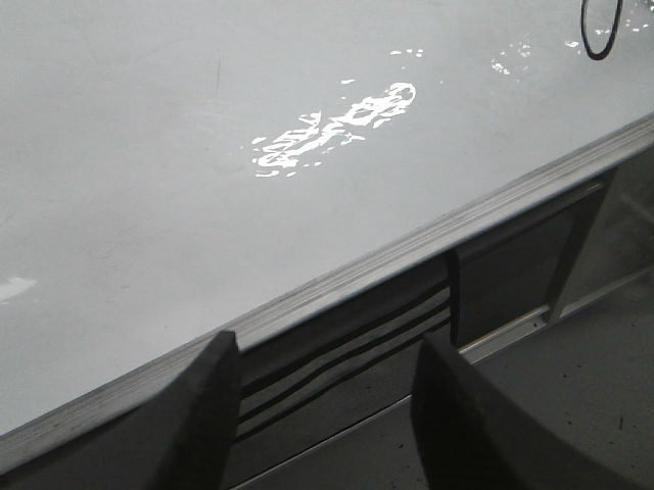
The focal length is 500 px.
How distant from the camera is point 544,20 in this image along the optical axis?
0.958 feet

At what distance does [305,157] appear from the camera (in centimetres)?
27.8

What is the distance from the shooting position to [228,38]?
10.10 inches

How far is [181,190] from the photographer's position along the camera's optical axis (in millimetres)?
266

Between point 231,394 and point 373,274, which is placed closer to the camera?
point 231,394

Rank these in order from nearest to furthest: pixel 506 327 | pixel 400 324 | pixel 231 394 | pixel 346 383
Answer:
1. pixel 231 394
2. pixel 400 324
3. pixel 346 383
4. pixel 506 327

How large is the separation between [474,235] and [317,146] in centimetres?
11.0

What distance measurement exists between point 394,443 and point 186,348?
84.2 centimetres

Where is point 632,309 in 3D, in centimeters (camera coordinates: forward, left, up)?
(108.7, -65.0, -18.2)

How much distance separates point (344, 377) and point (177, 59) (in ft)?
1.122

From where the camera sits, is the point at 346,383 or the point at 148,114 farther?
the point at 346,383

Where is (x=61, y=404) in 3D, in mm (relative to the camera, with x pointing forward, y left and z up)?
(274, 143, -97)

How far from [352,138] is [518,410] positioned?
216 mm

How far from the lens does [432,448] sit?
0.098 m

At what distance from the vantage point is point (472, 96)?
292 mm

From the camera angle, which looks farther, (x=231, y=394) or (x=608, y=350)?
(x=608, y=350)

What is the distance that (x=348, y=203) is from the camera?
0.950ft

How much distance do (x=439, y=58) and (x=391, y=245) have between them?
0.360ft

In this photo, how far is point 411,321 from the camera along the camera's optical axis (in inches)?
18.11

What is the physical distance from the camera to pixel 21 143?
0.807 ft

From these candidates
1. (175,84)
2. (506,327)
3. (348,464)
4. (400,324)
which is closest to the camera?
(175,84)

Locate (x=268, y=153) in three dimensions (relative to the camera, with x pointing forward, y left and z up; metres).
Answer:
(0.272, 0.032, 0.039)

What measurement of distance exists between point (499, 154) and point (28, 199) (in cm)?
25.8
